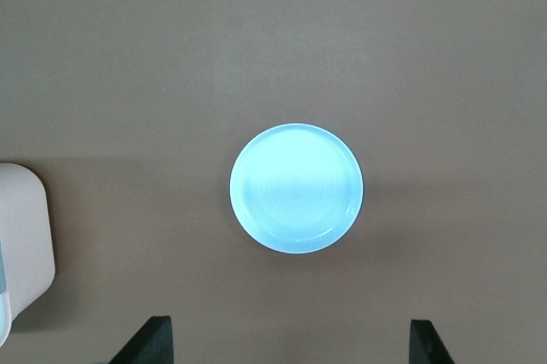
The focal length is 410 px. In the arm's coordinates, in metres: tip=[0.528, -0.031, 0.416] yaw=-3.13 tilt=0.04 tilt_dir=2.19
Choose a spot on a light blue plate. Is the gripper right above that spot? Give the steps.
Light blue plate: pixel (296, 180)
Where the gripper would land: (304, 180)
Gap right in the image: about -0.012 m
Gap up in the image: about 0.001 m
Image right, in the arm's axes = (cos(yaw), sin(yaw)) = (cos(-3.13), sin(-3.13)) = (-1.000, -0.012)
Image up, in the arm's axes = (-sin(yaw), cos(yaw)) = (0.012, -1.000)
Move = gap right * image right + gap up * image up = -0.012 * (-1.000, -0.012) + 0.001 * (0.012, -1.000) = (0.012, -0.001) m
Goal = tip + move = (0.528, -0.031) + (0.012, -0.001) = (0.540, -0.032) m
Length of the move = sqrt(0.012^2 + (-0.001)^2) = 0.012 m
Lined up (within 0.02 m)? 0.012 < 0.02, so yes
